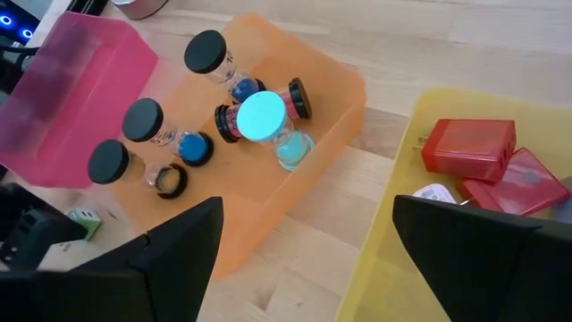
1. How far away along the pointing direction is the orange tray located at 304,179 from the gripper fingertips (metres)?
0.159 metres from the fingertips.
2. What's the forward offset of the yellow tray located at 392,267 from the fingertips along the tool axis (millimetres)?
I'd say 112 millimetres.
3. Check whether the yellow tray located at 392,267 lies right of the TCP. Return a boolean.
true
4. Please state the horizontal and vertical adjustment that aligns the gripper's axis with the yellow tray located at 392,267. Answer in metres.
Move the gripper 0.086 metres right and 0.125 metres down.
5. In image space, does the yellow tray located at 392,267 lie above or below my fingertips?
The yellow tray located at 392,267 appears below the fingertips in the photo.
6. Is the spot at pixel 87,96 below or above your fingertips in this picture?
The spot at pixel 87,96 appears above the fingertips in the picture.
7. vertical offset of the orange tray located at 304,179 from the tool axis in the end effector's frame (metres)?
For the arm to point straight at the orange tray located at 304,179, its up/down shift in the tool frame is 0.060 metres down.
